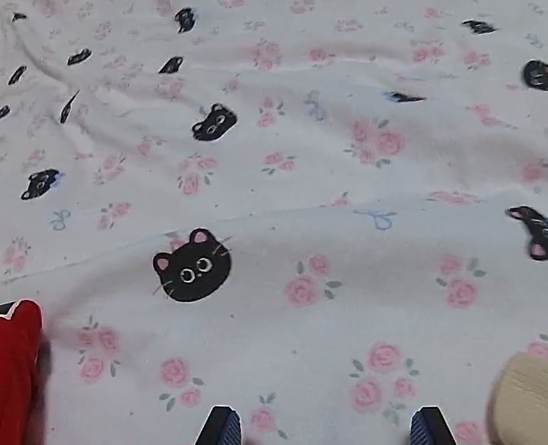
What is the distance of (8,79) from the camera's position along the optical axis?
1.633 ft

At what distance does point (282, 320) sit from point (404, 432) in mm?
64

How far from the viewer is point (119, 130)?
0.301m

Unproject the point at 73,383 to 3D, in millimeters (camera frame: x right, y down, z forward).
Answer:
(-90, 66, 168)

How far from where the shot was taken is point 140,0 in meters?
0.471

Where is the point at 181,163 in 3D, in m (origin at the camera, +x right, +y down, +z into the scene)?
(-0.053, -0.035, 0.248)

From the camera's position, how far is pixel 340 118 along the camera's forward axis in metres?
0.246

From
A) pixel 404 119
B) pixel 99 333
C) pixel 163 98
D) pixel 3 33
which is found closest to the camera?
pixel 99 333

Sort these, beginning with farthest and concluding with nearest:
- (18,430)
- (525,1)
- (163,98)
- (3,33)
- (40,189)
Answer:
(3,33) > (525,1) > (163,98) > (40,189) > (18,430)

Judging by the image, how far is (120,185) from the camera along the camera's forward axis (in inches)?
9.74

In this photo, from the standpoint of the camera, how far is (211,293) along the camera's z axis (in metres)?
0.175

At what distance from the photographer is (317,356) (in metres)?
0.154

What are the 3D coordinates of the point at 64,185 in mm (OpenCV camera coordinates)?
(-137, -29, 264)

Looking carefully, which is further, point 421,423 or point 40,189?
point 40,189

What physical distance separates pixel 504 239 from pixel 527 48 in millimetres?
229

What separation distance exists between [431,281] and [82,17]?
1.818 feet

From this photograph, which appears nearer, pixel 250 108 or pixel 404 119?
pixel 404 119

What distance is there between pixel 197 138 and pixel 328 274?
0.150 m

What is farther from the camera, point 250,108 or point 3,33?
point 3,33

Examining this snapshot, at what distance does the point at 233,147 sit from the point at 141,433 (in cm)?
17.2

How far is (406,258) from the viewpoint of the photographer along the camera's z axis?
0.165 metres

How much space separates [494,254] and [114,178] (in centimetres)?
21.3

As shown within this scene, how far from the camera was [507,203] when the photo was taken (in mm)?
176
